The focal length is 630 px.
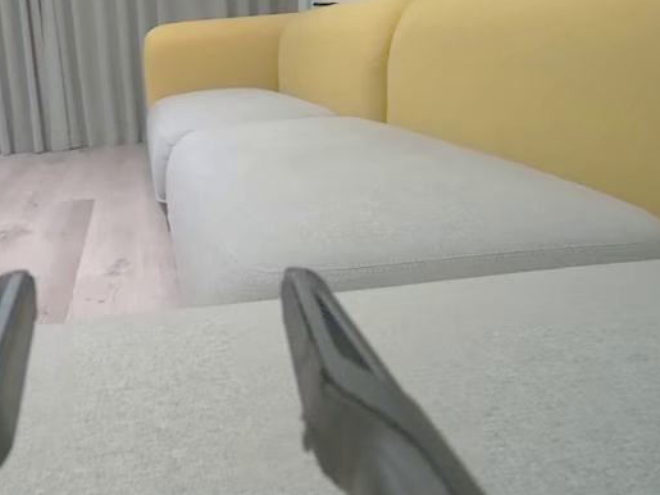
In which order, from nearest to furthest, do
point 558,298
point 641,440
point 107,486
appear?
point 107,486, point 641,440, point 558,298

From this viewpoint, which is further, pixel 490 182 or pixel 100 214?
pixel 100 214

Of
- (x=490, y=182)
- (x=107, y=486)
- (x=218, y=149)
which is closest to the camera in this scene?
(x=107, y=486)

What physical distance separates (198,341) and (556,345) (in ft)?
0.743

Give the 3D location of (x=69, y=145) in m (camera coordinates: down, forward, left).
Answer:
(-0.623, 3.553, 1.545)

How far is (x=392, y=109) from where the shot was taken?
1.785m

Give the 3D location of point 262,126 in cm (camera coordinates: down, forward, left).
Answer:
(-30.0, 156.2, 16.6)

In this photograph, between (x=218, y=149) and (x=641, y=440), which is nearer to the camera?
(x=641, y=440)

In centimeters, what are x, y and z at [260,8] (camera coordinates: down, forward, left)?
(-140.2, 367.7, 39.5)

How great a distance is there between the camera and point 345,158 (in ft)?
3.606

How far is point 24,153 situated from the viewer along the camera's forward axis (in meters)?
3.448

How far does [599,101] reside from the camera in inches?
41.34

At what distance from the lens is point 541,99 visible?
3.870 feet

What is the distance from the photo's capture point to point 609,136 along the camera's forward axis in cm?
103.9

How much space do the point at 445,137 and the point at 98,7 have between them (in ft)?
8.827

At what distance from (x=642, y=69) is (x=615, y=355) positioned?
26.46 inches

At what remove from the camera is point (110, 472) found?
0.295 m

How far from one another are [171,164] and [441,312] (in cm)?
121.9

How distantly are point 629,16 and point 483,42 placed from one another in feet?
1.246

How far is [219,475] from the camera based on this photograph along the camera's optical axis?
0.986 feet

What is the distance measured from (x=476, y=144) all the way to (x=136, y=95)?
2.704 m

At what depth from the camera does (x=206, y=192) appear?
103.5 centimetres
